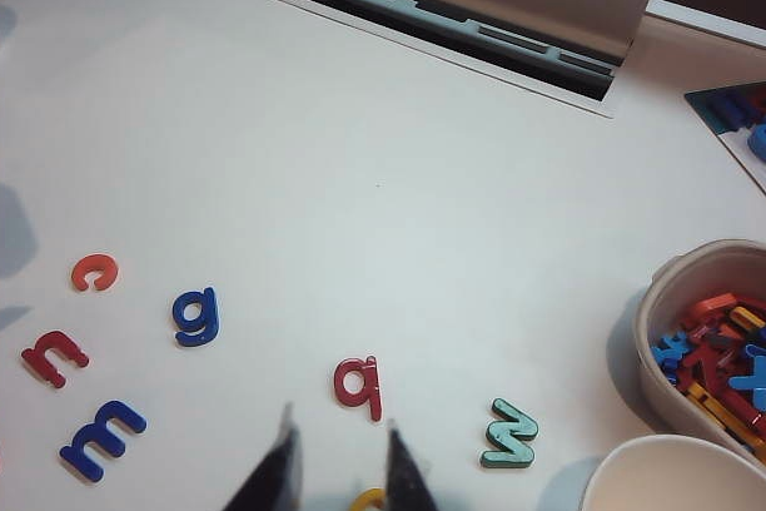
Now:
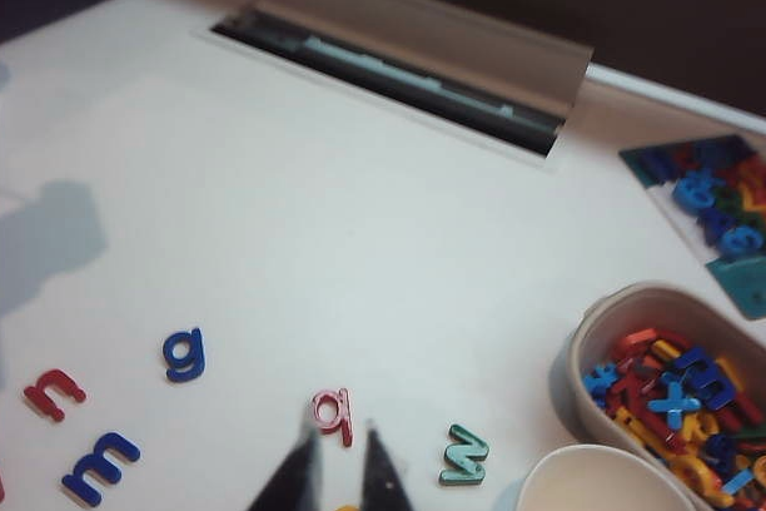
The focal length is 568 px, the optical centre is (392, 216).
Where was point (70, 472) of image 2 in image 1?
[69, 444]
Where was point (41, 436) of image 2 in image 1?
[40, 403]
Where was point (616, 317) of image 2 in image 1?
[690, 279]
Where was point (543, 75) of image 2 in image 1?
[598, 10]
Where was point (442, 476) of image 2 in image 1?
[484, 457]
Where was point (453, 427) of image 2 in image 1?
[497, 402]
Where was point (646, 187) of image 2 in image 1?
[717, 133]
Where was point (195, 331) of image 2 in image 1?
[208, 290]
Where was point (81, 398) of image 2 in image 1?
[84, 363]
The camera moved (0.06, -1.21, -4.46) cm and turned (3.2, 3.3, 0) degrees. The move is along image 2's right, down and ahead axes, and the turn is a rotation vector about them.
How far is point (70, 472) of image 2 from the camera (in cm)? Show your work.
Match in image 1: (69, 444)
Lens distortion: small
Corrected for the turn = (69, 444) rotated by (-3.2, -3.3, 0) degrees = (15, 491)
Parallax in x = 15 - 70 = -55 px
Pixels from centre = 15 - 392 = -377 px
Depth = (focal length * move right - pixels from centre * move ahead) / parallax = (568 * 0.06 - (-377) * (-4.46)) / (-55) = (34.08 - 1681.42) / (-55) = -1647.34 / (-55) = 30.0 cm
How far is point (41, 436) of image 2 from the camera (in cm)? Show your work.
Match in image 1: (40, 403)
Lens distortion: small
Corrected for the turn = (40, 403) rotated by (-3.2, -3.3, 0) degrees = (-15, 447)
Parallax in x = -15 - 41 = -56 px
Pixels from centre = -15 - 392 = -407 px
Depth = (focal length * move right - pixels from centre * move ahead) / parallax = (568 * 0.06 - (-407) * (-4.46)) / (-56) = (34.08 - 1815.22) / (-56) = -1781.14 / (-56) = 31.8 cm
